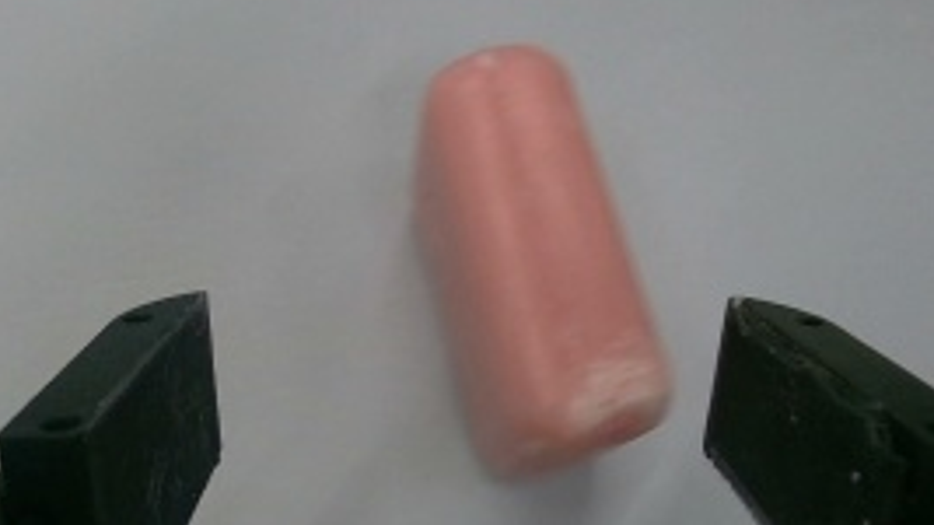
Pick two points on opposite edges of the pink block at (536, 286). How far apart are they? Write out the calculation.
Actual span ≈ 7.8 cm
Endpoints: (470, 53), (586, 460)
Apparent span = √((586 − 470)² + (460 − 53)²) = 423 px
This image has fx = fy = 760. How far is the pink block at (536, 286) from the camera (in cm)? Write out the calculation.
Depth = focal length × actual span ÷ apparent span = 760 × 7.8 ÷ 423 = 14.0 cm
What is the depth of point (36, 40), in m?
0.196
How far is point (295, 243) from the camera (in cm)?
18.5
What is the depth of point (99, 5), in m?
0.199
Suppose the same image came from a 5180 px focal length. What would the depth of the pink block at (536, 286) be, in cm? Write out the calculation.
Depth = focal length × actual span ÷ apparent span = 5180 × 7.8 ÷ 423 = 95.5 cm
